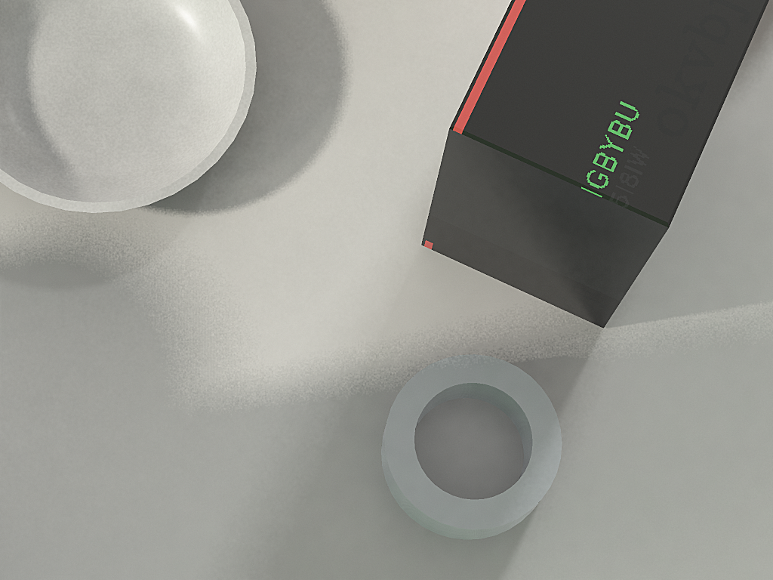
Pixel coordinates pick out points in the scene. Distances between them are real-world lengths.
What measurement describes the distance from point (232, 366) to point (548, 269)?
0.304 feet

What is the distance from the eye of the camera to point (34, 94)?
0.539 metres

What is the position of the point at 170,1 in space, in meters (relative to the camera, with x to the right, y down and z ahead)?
(-0.063, -0.084, 0.546)

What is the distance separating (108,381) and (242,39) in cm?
10.4

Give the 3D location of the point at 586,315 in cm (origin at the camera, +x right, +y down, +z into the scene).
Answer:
(5.7, 0.7, 52.8)

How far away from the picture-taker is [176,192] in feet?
1.700

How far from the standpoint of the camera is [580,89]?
45.0cm

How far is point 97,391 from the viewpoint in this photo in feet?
1.707

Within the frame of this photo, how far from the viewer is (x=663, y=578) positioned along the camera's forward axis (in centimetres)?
51.4

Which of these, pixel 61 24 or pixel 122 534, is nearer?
pixel 122 534

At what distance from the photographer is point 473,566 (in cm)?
51.2

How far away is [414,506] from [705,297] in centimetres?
10.8

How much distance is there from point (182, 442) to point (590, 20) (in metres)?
0.164

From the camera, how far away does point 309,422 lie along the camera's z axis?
52.1 centimetres

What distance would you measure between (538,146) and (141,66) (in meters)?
0.149

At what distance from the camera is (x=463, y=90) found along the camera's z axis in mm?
551

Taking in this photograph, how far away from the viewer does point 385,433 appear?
0.502 meters

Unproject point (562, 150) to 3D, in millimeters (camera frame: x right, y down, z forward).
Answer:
(42, -33, 445)

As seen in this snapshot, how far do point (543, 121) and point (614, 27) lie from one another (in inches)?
1.20
